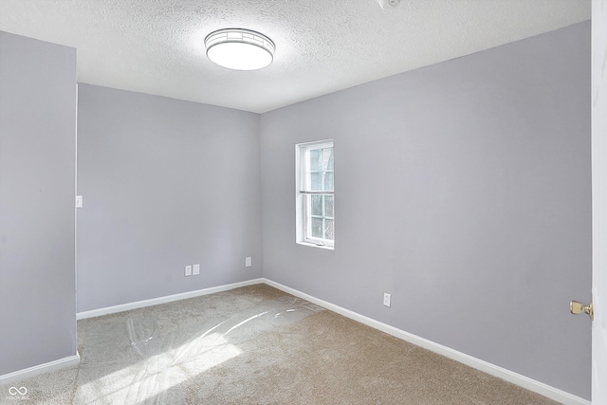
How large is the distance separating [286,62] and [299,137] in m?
1.36

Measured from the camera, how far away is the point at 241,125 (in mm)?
4535

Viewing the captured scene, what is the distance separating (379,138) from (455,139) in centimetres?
73

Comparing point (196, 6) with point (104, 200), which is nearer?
point (196, 6)

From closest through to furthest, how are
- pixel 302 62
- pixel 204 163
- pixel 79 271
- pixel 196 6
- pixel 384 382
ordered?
pixel 196 6
pixel 384 382
pixel 302 62
pixel 79 271
pixel 204 163

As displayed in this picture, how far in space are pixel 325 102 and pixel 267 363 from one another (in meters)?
2.65

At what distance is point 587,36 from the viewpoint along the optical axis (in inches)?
78.9

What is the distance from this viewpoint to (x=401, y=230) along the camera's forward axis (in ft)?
9.87

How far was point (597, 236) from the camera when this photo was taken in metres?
0.95

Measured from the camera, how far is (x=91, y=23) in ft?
7.02

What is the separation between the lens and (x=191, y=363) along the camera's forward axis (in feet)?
8.32

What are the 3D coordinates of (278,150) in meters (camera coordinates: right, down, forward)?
(-0.33, -0.68, 4.43)

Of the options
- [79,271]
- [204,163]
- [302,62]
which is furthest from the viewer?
[204,163]

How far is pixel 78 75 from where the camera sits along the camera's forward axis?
3.13m

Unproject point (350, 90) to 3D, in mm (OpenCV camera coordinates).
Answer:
(479, -1142, 3439)

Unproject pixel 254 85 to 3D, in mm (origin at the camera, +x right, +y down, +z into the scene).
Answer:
(-496, -1185, 3424)

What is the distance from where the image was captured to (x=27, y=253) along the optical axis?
93.0 inches

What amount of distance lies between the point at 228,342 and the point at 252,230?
195 centimetres

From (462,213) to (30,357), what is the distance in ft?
10.8

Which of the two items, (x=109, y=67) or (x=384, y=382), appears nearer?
(x=384, y=382)

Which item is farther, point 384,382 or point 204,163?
point 204,163

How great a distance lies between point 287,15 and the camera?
6.70 ft

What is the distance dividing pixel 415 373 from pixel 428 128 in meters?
1.89
